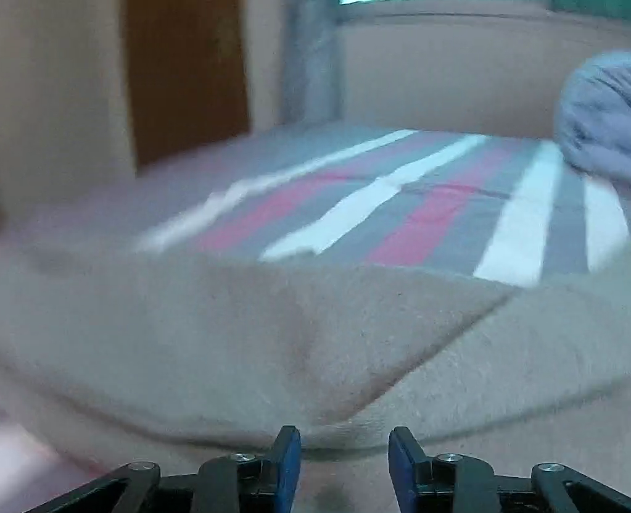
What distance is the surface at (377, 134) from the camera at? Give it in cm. 108.1 cm
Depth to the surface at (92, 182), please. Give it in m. 2.324 m
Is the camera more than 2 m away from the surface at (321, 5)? no
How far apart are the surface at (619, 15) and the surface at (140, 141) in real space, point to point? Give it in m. 2.378 m
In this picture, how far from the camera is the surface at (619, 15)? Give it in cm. 128.2 cm
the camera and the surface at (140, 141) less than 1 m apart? no
